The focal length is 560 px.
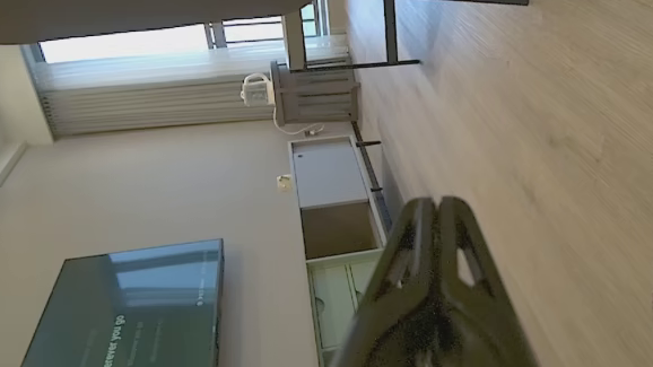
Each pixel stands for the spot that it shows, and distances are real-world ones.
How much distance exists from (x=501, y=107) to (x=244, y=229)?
2025 mm

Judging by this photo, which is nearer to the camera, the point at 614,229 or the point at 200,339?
the point at 614,229

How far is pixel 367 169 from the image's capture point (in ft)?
9.400

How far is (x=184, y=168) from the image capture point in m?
3.592

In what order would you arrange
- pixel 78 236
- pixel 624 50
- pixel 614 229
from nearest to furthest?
pixel 624 50, pixel 614 229, pixel 78 236

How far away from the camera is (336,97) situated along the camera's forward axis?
136.81 inches

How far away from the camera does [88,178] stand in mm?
3638

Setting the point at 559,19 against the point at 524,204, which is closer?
the point at 559,19

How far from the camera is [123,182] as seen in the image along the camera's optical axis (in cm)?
356.5

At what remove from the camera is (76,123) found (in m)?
4.038

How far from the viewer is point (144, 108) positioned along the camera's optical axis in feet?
12.933

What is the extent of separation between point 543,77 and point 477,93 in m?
0.395

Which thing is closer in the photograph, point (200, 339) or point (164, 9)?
point (164, 9)

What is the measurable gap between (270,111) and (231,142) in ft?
1.127

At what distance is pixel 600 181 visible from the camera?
0.837 meters

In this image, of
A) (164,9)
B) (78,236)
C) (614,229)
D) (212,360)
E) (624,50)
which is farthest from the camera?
(78,236)

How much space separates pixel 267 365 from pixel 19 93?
2636 millimetres

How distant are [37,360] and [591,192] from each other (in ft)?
7.672

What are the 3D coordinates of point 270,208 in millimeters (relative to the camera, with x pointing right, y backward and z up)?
(-291, -3153, -125)

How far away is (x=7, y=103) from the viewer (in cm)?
391.9

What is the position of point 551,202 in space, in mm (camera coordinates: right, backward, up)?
(436, -1032, -40)

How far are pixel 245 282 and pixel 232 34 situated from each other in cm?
182.5

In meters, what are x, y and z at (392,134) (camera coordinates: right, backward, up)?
(0.314, -2.629, 0.233)
